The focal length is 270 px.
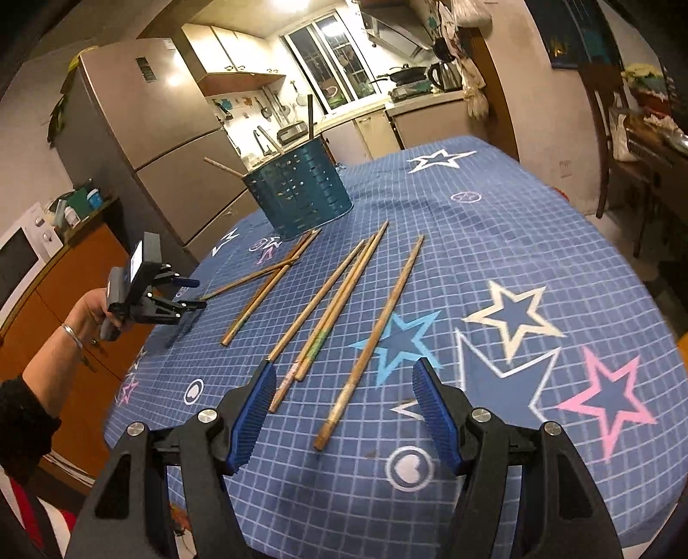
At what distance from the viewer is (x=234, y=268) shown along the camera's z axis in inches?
18.92

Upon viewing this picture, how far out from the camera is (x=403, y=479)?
120mm

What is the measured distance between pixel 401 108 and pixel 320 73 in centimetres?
226.3

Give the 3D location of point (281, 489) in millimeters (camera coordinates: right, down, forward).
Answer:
(-42, 134, 140)

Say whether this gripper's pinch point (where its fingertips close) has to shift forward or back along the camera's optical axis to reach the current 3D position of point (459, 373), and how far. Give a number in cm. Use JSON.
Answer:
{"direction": "forward", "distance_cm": 2.6}

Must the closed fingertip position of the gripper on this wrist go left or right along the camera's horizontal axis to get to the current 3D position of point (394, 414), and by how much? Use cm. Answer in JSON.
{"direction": "right", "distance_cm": 3.2}

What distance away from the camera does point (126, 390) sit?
1.130ft

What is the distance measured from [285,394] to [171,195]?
3.002 ft

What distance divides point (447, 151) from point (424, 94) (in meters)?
1.466

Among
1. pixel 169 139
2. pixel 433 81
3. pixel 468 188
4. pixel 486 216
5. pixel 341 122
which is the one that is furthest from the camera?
pixel 341 122

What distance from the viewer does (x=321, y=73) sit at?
2465 millimetres

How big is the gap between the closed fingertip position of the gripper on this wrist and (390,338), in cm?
8.2

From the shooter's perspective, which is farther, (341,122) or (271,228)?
(341,122)

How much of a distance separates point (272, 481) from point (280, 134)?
3.238 m

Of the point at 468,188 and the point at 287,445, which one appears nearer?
the point at 287,445

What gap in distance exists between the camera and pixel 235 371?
0.254m

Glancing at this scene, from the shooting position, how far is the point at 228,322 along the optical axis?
33.7 centimetres

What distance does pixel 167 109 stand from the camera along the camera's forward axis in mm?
703

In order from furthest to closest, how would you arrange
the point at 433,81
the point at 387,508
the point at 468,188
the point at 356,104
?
the point at 356,104 → the point at 433,81 → the point at 468,188 → the point at 387,508

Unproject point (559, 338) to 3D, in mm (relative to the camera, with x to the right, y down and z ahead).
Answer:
(145, 30, 131)

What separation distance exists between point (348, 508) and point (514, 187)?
15.06 inches

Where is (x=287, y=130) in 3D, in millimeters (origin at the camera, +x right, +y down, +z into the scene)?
(-634, -1865, 2588)

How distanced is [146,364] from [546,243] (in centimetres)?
61.0

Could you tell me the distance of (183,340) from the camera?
1.207ft

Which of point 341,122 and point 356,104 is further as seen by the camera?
point 356,104

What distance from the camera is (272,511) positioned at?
0.128m

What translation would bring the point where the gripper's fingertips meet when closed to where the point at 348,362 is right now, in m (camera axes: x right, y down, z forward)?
(0.004, 0.018, 0.074)
